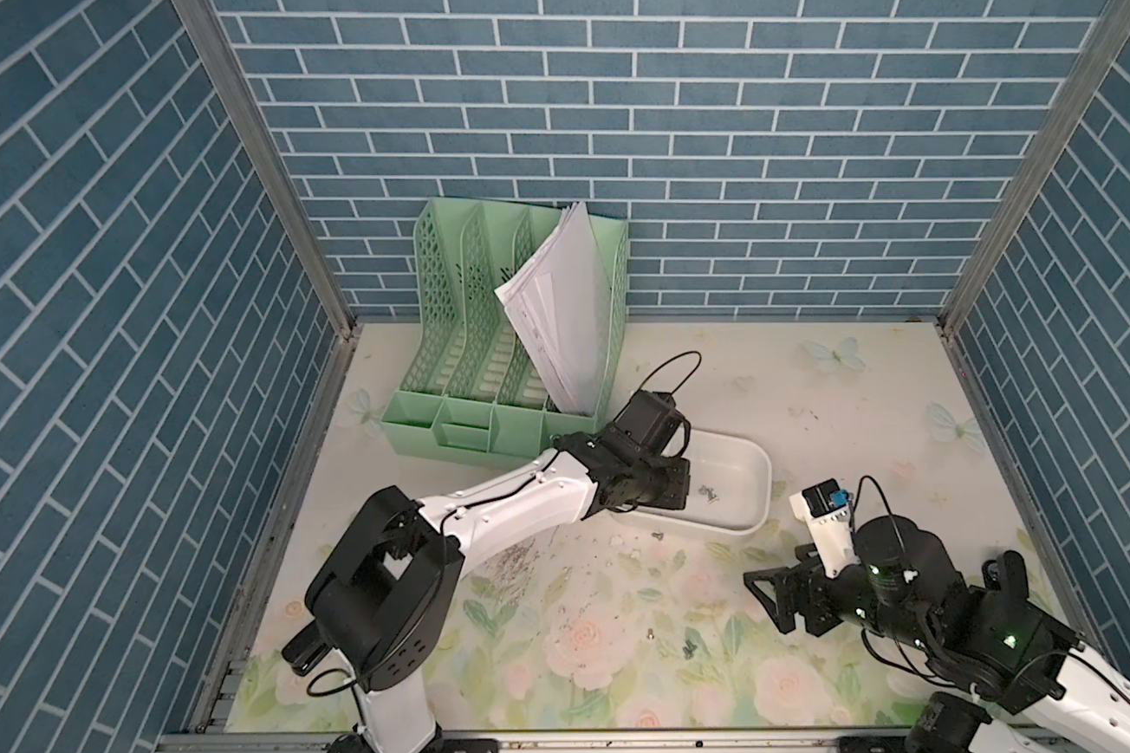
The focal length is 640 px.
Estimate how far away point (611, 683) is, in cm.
82.0
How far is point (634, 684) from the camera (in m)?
0.819
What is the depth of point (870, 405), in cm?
111.3
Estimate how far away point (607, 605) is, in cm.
88.1
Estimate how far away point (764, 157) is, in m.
1.005
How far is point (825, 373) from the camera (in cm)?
116.2
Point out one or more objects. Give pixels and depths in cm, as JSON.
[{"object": "white paper stack", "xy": [561, 302], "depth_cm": 93.1}]
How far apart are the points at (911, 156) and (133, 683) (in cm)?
126.3
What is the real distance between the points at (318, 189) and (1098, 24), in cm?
116.2
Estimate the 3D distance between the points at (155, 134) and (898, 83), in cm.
98.0
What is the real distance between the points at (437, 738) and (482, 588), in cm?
25.3
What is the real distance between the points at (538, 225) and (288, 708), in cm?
75.8
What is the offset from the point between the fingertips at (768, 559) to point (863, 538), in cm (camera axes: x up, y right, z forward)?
6.7, 4.8, -16.9
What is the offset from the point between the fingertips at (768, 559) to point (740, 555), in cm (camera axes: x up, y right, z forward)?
-4.9, 0.3, 19.2
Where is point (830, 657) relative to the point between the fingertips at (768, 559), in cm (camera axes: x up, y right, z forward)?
-15.8, 10.5, 9.9
